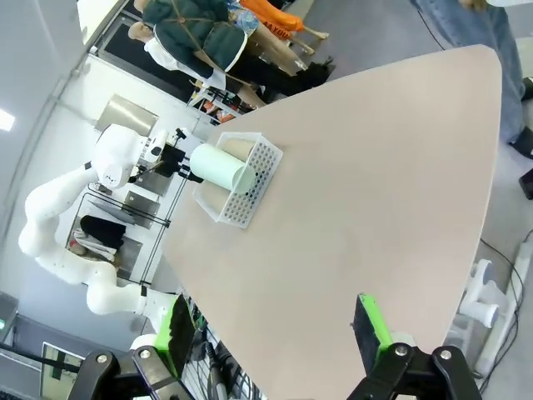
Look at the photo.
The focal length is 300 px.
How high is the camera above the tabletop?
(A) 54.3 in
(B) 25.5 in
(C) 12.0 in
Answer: C
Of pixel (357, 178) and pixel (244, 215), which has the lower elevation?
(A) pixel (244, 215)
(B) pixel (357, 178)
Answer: B
